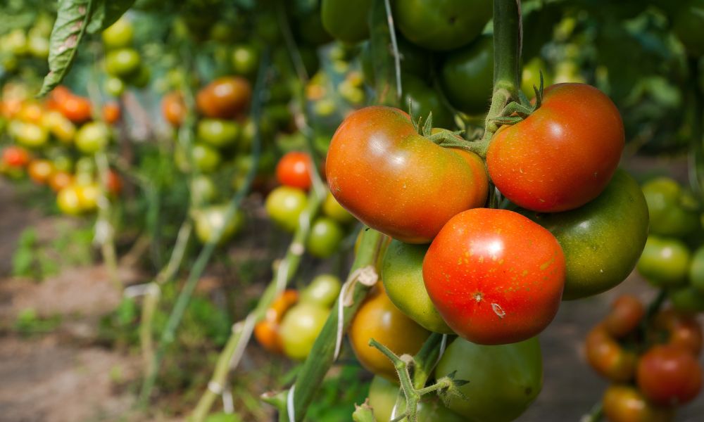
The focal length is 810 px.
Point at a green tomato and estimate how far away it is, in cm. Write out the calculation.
Position in the image: (600, 237)
Edge pixels: (564, 297), (634, 181)
Span in the image = √((634 - 564)² + (297 - 181)²) = 135 px
Actual span ≈ 6.6 cm
Distance = focal length × actual span / span in the image = 810 × 6.6 / 135 = 39.6 cm
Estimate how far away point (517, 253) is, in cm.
35.4
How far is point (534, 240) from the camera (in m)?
0.359
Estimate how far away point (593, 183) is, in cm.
37.0
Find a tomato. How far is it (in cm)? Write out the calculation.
Position in the image: (400, 175)
Edge pixels: (331, 145), (479, 206)
Span in the image = √((479 - 331)² + (206 - 145)²) = 160 px
Actual span ≈ 7.5 cm
Distance = focal length × actual span / span in the image = 810 × 7.5 / 160 = 38.0 cm
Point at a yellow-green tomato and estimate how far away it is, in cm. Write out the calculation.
Position in the image: (410, 285)
Edge pixels: (391, 240), (431, 330)
Span in the image = √((431 - 391)² + (330 - 240)²) = 98 px
Actual span ≈ 5.0 cm
Distance = focal length × actual span / span in the image = 810 × 5.0 / 98 = 41.3 cm
